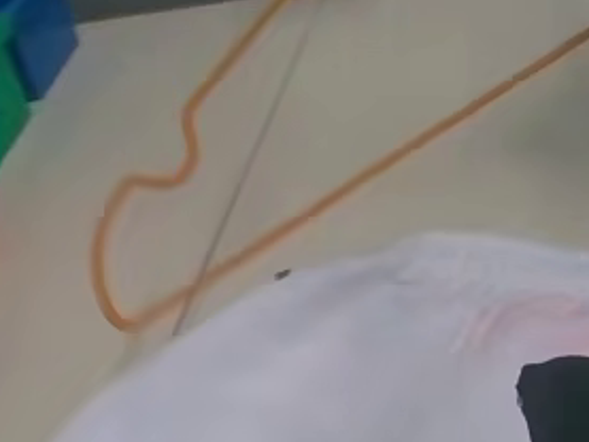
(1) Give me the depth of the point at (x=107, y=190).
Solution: roughly 20.7 inches
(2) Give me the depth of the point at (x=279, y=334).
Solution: roughly 13.8 inches
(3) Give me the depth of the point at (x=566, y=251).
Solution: roughly 14.2 inches
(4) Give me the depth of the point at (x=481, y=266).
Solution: roughly 14.2 inches
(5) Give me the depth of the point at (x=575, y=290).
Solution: roughly 13.5 inches
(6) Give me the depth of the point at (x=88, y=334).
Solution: roughly 16.3 inches
